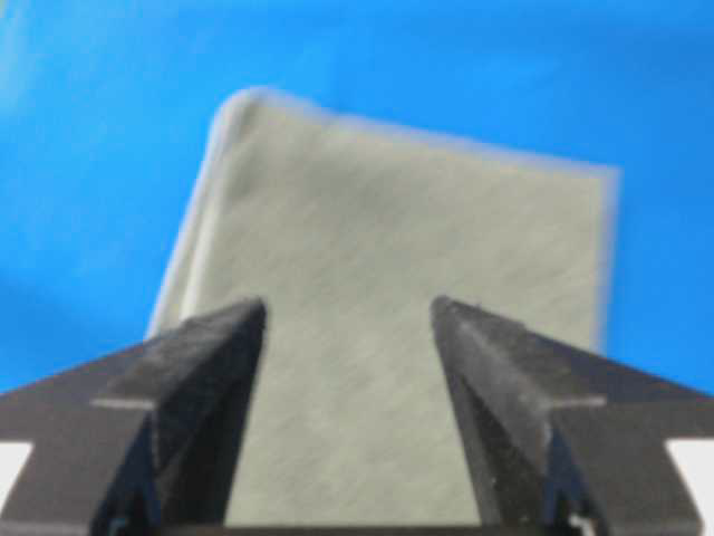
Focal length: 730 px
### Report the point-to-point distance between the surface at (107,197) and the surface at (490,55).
Just about 268 millimetres.

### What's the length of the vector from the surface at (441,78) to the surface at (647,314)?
About 200 millimetres, straight-line.

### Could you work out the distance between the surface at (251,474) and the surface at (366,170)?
Roughly 192 millimetres.

